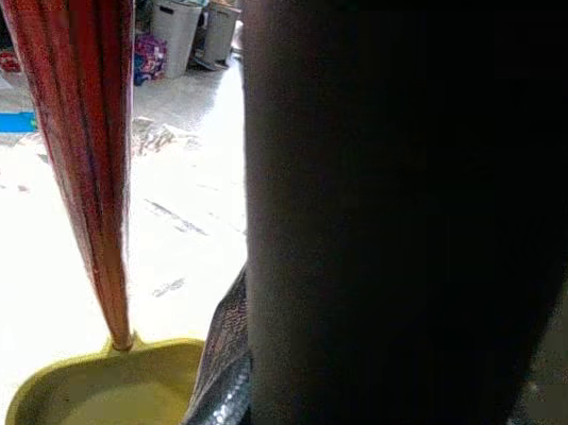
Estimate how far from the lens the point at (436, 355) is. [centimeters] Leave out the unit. 6.3
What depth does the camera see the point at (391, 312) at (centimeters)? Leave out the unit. 6.2
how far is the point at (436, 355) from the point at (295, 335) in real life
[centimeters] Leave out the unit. 2.1
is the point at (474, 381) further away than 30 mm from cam yes
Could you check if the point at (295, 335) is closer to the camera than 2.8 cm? no
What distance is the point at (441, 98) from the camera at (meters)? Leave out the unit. 0.053
